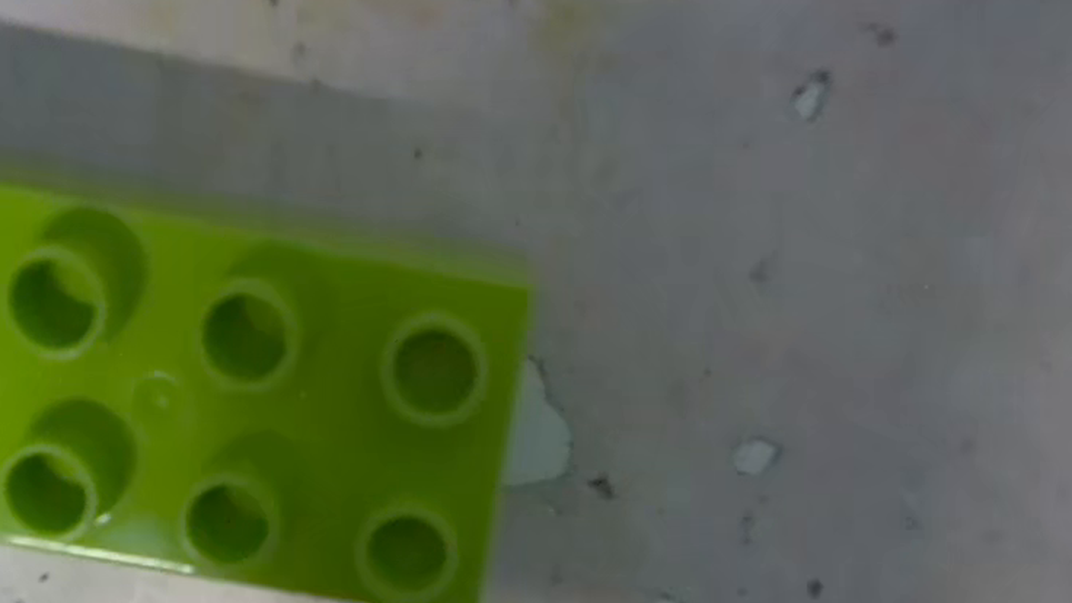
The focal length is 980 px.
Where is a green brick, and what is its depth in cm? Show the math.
Pixel: (155, 385)
Edge pixels: (111, 558), (171, 203)
Size in pixels = sqrt((171 - 111)^2 + (558 - 203)^2) = 360 px
Real size: about 3.2 cm
Depth = focal length * real size / size in pixels = 980 * 3.2 / 360 = 8.7 cm
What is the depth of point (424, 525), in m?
0.096
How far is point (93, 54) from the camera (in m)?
0.101
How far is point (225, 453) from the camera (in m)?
0.092
